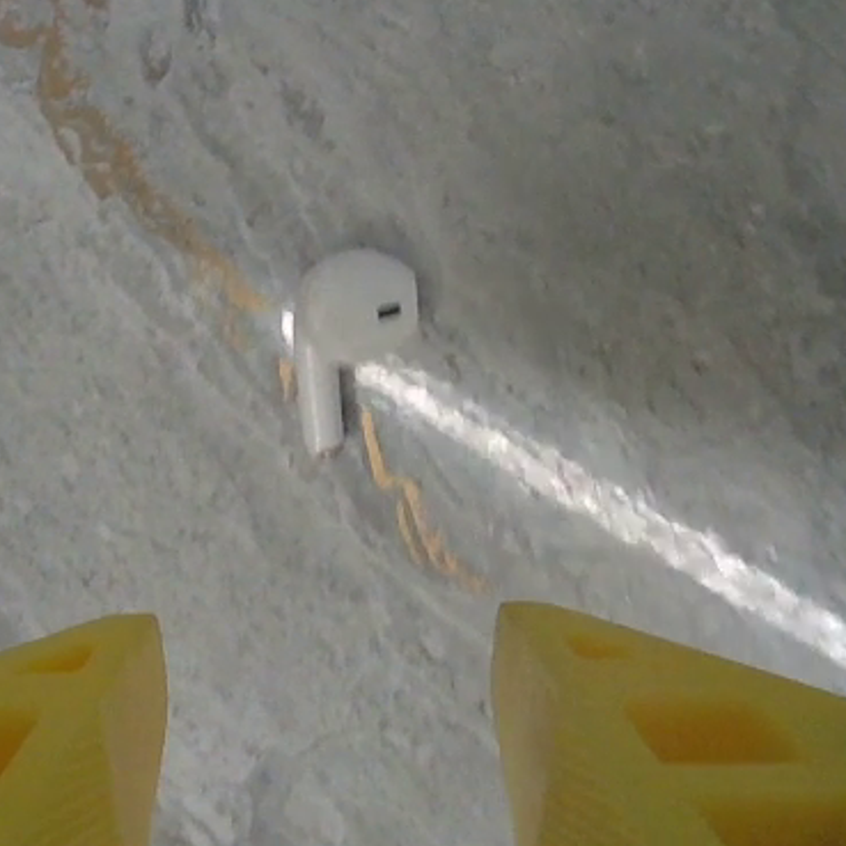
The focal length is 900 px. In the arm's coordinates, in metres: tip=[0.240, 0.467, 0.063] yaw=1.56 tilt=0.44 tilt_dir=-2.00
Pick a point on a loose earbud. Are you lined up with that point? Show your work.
Loose earbud: pixel (340, 340)
Spot straight below the gripper: (443, 479)
Gap right in the picture ~ -0.011 m
Gap up in the picture ~ 0.024 m
Picture right, in the arm's axes = (cos(yaw), sin(yaw)) = (cos(1.56), sin(1.56)) = (0.011, 1.000)
Picture up, in the arm's axes = (-sin(yaw), cos(yaw)) = (-1.000, 0.011)
Move = gap right * picture right + gap up * picture up = -0.011 * (0.011, 1.000) + 0.024 * (-1.000, 0.011) = (-0.024, -0.011) m
Target = tip + move = (0.240, 0.467) + (-0.024, -0.011) = (0.216, 0.456) m
Distance to move = sqrt((-0.024)**2 + (-0.011)**2) = 0.026 m
Lined up (within 0.02 m)? 0.026 >= 0.02, so no
